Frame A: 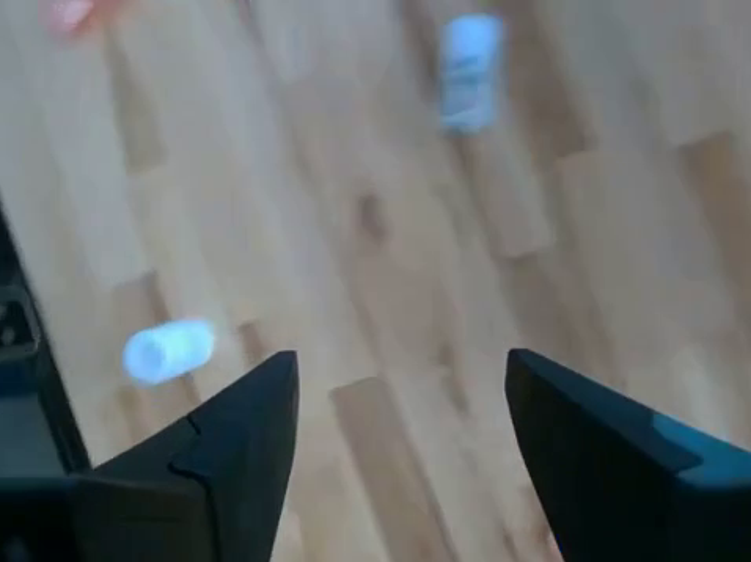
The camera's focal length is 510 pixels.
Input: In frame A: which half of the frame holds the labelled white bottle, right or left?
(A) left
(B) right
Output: A
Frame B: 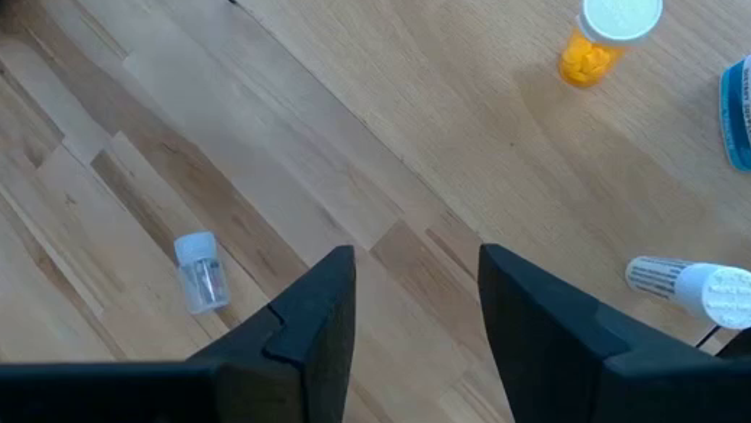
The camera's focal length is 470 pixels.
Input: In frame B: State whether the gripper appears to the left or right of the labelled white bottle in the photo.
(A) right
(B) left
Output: B
